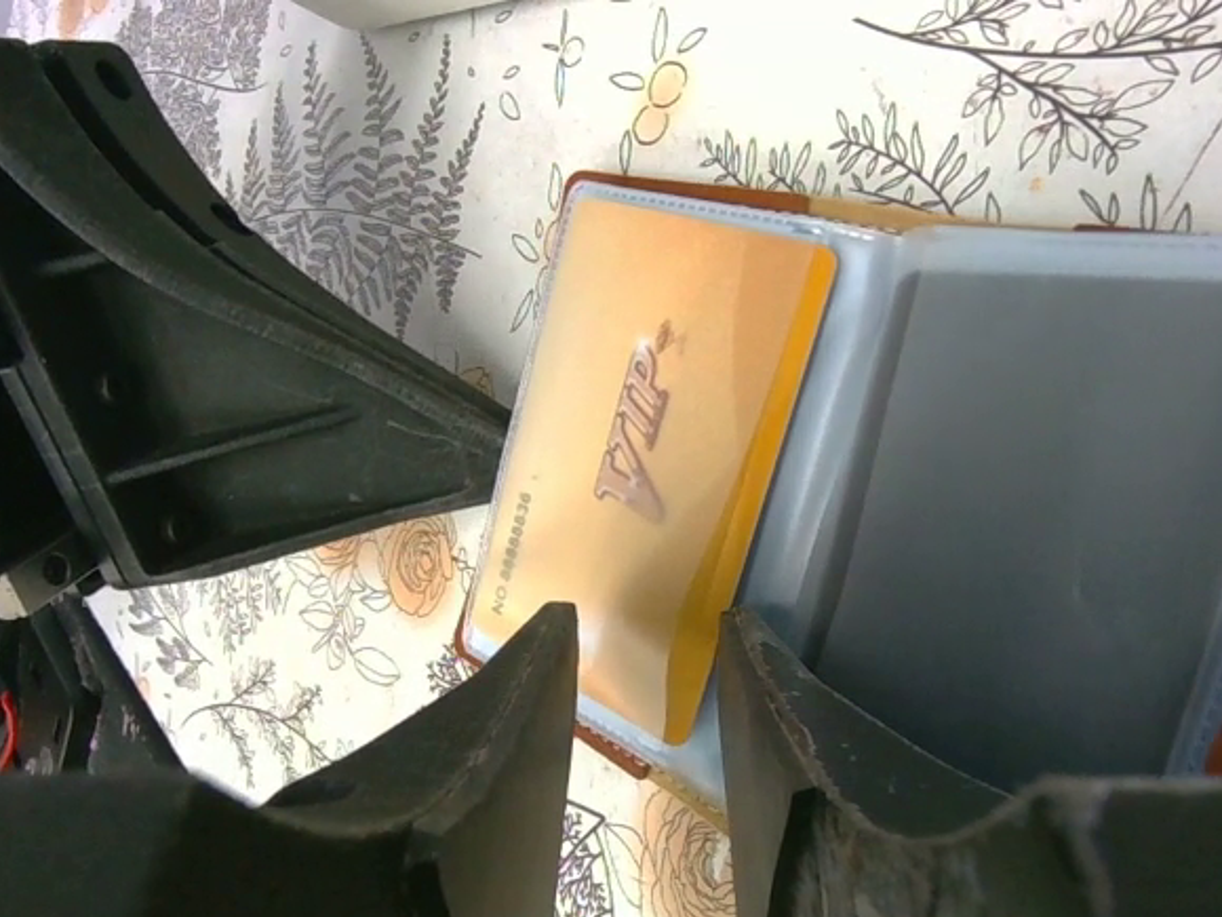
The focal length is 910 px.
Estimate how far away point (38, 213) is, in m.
0.161
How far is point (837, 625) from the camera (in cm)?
13.0
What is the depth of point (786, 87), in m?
0.157
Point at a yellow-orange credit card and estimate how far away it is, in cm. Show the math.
Location: (687, 300)
Endpoints: (585, 693), (705, 221)
Apparent size = √((705 − 585)² + (693 − 221)²) = 487 px
Physical size ≈ 8.3 cm
Depth = focal length × physical size ÷ apparent size = 910 × 8.3 ÷ 487 = 15.5 cm
